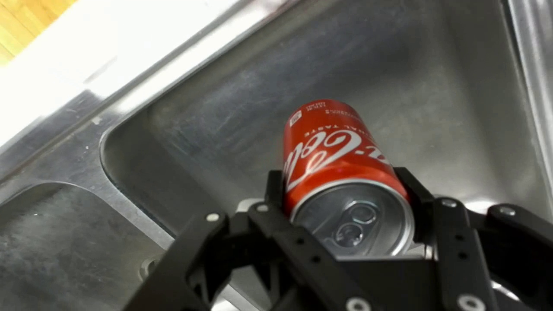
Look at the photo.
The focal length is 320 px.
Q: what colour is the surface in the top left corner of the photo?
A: yellowish orange
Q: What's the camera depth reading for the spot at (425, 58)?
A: 366mm.
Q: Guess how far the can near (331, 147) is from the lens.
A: 147mm.
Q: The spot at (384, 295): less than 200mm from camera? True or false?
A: True.
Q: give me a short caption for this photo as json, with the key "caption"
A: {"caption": "a black gripper holding a red coca-cola can over a metal sink"}
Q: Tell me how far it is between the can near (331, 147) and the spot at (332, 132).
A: 13mm.
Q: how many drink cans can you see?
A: just one
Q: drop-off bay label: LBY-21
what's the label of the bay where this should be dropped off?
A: it should go to the bay labelled LBY-21.
